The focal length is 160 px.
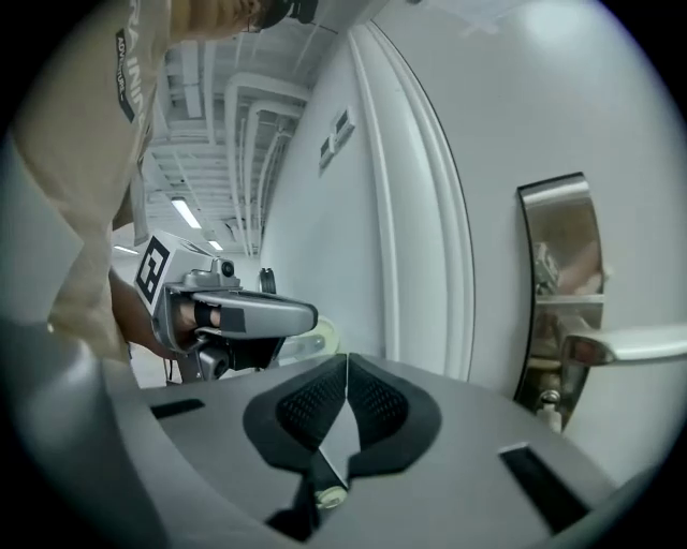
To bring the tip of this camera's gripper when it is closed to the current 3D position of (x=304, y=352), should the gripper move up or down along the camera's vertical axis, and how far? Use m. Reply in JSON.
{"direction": "down", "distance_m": 0.123}

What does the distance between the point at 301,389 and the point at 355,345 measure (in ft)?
0.985

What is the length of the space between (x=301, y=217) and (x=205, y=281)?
0.639 metres

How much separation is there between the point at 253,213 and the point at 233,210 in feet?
1.944

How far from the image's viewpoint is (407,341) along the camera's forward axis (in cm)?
20.3

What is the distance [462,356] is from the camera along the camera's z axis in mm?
155

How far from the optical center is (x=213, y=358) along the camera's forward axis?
0.115 meters

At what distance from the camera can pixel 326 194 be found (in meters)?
0.458

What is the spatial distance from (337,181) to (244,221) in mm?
3013

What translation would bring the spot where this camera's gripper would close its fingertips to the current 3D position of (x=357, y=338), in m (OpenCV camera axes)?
(0.029, 0.088, 0.228)

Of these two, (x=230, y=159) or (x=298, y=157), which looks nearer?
(x=298, y=157)

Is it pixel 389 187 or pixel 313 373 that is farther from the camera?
pixel 389 187

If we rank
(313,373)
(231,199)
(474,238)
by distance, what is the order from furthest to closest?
1. (231,199)
2. (474,238)
3. (313,373)

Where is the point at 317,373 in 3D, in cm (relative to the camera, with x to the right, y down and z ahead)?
(-1.7, 5.5, 8.0)

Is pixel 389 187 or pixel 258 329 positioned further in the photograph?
pixel 389 187

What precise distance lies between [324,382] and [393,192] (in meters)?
0.237

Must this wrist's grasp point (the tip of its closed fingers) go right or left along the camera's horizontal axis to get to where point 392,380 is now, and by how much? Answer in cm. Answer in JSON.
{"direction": "right", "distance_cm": 2.9}

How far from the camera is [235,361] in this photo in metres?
0.137

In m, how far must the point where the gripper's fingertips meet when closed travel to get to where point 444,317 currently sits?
0.139

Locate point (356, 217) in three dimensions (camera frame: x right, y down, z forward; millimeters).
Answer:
(20, -117, 330)

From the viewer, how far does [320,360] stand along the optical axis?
97mm

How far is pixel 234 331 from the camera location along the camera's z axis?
10.5 cm

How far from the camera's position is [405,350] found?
0.670ft

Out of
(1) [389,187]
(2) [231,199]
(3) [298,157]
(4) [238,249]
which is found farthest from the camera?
(4) [238,249]

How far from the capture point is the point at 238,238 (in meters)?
3.652

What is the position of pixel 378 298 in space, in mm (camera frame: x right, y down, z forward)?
(53, 45, 277)

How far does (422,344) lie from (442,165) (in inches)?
9.07
